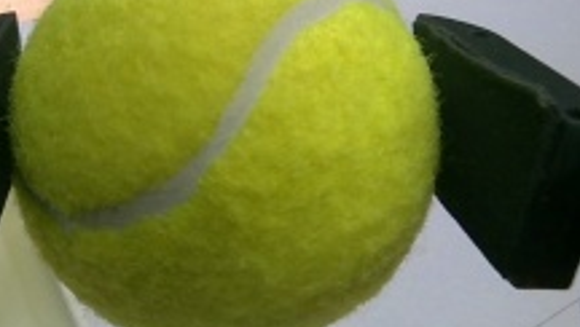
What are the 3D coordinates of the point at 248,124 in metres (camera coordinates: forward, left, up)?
(0.074, 0.006, 0.005)

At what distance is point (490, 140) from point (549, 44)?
0.457m

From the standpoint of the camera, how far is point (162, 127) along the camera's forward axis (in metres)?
0.074

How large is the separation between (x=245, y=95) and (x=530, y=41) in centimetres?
47.7

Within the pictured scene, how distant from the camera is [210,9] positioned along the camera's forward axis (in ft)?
0.247

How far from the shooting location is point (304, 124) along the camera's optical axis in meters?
0.076

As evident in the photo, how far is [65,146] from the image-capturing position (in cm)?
7.9

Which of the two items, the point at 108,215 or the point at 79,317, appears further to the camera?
the point at 79,317

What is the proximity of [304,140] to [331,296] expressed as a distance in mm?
24

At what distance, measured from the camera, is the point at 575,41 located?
20.46 inches

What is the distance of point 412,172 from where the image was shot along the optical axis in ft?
0.291

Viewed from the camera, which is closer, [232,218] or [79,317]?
[232,218]

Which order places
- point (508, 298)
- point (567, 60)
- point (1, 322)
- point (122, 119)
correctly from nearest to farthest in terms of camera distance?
point (122, 119)
point (1, 322)
point (508, 298)
point (567, 60)

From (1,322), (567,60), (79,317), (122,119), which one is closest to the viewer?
(122,119)

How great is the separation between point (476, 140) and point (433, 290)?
0.245 meters

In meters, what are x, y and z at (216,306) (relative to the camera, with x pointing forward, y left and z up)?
(0.082, 0.011, -0.020)

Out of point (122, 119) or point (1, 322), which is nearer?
point (122, 119)

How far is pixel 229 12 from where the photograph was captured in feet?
0.248

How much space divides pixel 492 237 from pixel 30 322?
22.3 centimetres

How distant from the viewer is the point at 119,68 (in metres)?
0.075

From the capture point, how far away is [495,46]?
0.330 feet

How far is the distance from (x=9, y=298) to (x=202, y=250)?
21.8 cm

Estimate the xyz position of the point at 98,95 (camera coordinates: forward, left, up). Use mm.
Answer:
(76, 26, 9)
